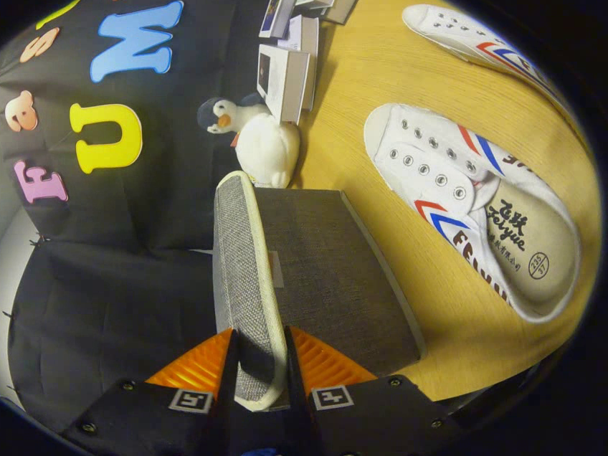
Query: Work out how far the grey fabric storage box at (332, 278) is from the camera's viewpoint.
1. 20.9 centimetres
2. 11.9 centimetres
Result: 1
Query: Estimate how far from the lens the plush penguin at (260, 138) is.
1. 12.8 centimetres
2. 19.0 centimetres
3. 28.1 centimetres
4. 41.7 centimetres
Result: 4
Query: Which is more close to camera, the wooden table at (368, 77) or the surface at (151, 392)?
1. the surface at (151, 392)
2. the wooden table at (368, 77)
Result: 1
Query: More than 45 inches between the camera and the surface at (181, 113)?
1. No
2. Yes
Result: 1
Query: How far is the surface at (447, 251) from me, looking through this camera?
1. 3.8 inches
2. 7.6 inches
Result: 2
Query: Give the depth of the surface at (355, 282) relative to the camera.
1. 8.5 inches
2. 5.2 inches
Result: 1
